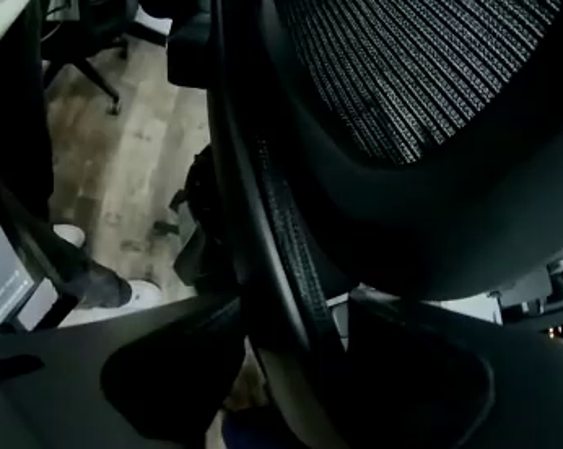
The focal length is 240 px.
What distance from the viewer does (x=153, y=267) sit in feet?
3.054

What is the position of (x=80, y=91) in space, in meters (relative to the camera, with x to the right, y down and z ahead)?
(-0.947, -0.552, 0.856)

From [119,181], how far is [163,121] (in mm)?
382

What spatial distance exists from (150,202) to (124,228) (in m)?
0.151

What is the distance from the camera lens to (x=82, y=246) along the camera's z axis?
2.543 ft

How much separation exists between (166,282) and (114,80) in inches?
39.09

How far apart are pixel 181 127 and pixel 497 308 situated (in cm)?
173.5

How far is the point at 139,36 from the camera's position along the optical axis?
3.507 feet

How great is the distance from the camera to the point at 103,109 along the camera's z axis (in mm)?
916

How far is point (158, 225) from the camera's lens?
38.38 inches

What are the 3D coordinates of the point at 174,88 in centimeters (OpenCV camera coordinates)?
(-60.4, -71.7, 116.1)

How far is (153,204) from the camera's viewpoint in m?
0.984

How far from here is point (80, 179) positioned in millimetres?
825

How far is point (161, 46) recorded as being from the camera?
115.8 cm

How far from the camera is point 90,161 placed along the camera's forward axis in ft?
2.813

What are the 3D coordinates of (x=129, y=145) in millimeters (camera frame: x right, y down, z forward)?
(-684, -322, 968)
